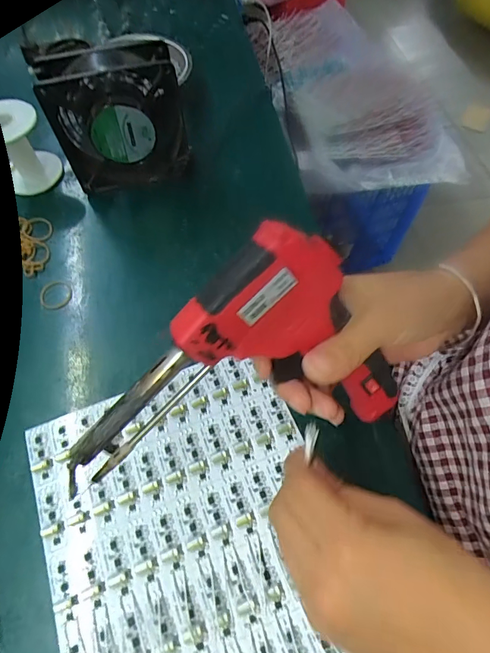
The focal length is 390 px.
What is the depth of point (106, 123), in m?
0.37
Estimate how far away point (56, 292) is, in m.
0.37
